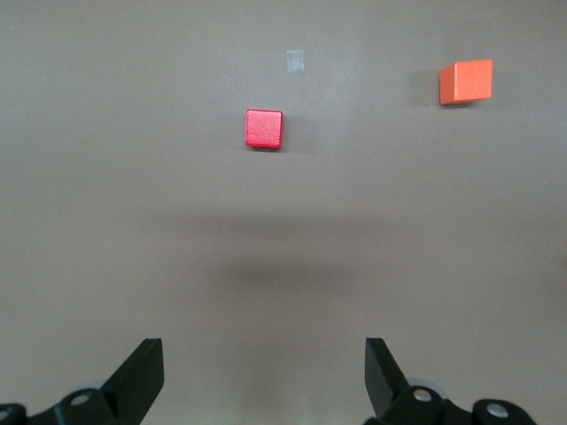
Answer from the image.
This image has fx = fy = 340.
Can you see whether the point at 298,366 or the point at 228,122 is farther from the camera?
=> the point at 298,366
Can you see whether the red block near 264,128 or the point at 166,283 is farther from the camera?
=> the point at 166,283
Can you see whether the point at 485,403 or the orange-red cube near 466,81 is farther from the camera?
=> the orange-red cube near 466,81
